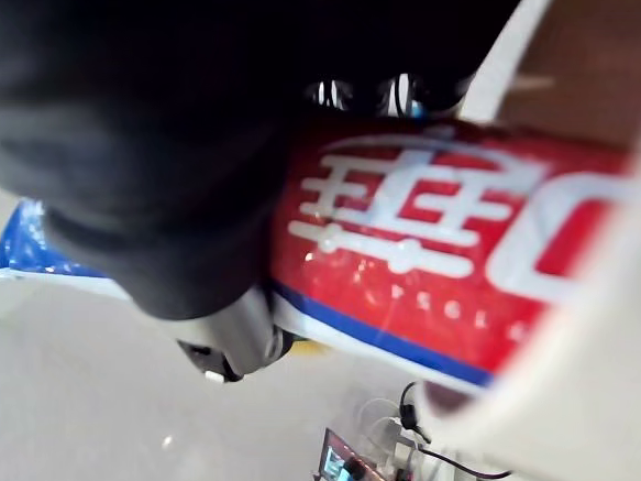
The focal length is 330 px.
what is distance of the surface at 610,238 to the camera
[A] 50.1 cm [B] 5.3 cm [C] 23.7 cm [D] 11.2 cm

B

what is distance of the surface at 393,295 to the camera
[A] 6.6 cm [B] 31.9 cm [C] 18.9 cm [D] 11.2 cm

A

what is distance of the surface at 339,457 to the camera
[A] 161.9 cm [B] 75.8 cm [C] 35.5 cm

B

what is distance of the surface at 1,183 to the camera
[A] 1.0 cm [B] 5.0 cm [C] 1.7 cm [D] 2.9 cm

B

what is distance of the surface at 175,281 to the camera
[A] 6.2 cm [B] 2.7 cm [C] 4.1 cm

A

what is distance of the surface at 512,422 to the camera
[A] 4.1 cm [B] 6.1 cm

B

